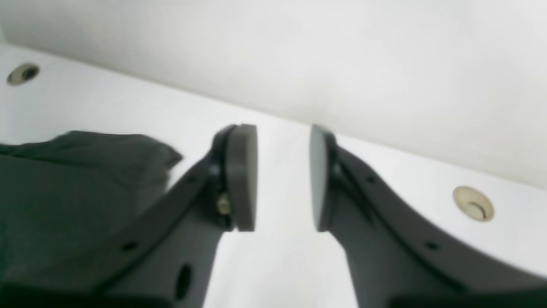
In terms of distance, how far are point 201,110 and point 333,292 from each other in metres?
0.422

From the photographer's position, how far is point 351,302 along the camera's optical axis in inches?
13.20

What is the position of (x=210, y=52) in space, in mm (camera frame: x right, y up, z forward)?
(-126, 202, 511)

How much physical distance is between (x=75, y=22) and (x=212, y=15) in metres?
0.315

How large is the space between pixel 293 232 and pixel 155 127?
1.087 ft

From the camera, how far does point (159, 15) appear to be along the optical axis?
19.14 inches

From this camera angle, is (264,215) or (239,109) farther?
(239,109)

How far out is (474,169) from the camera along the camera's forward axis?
1.724ft

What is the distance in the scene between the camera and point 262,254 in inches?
14.42

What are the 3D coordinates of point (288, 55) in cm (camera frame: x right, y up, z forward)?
(2.8, 18.5, 47.5)

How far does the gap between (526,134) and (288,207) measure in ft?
1.567

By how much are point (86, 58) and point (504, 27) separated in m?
0.816

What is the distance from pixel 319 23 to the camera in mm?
426

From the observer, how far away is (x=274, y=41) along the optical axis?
465 mm

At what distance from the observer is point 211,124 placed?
520 millimetres

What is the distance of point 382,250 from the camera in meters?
0.064

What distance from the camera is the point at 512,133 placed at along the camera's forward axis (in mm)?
468

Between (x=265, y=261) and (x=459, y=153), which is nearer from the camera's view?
(x=265, y=261)

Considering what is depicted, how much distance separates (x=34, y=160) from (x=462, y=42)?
71.0 cm

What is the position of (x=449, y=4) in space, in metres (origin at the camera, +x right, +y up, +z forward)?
(0.266, 0.224, 0.370)
